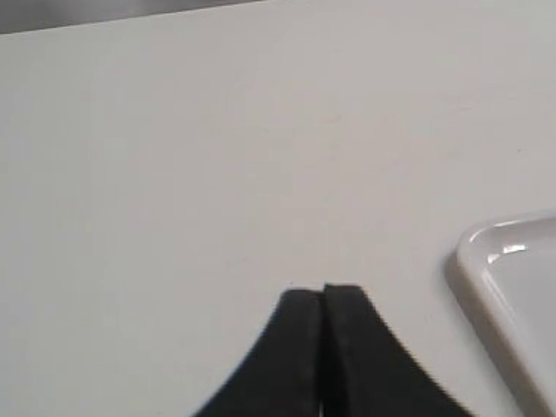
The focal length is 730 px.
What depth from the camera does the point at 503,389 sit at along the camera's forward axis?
32.0cm

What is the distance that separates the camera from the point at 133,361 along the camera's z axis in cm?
36.7

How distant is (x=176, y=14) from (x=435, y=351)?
404mm

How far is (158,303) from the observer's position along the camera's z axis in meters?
0.39

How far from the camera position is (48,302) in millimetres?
407

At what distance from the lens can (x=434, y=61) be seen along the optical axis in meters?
0.51

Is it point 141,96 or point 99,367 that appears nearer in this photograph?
point 99,367

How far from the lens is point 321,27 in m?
0.57

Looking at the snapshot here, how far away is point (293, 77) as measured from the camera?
20.46 inches

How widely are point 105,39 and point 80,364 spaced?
0.31 meters

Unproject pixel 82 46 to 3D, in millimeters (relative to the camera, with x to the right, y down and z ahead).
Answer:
(-156, -130, 588)

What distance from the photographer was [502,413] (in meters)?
0.31

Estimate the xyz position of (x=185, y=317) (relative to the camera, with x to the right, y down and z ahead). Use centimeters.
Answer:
(-4.7, 5.6, 38.0)

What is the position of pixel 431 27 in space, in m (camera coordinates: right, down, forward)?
(0.117, -0.138, 0.545)

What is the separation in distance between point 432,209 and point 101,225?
195 millimetres

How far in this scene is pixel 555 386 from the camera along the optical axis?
0.32 meters

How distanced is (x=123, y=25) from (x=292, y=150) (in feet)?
0.74

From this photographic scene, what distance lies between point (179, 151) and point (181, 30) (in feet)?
0.51

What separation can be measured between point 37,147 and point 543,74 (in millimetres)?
348

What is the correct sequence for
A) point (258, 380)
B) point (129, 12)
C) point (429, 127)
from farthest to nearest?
point (129, 12) → point (429, 127) → point (258, 380)

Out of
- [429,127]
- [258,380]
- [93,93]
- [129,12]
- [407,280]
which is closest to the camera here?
[258,380]

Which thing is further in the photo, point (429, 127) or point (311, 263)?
point (429, 127)
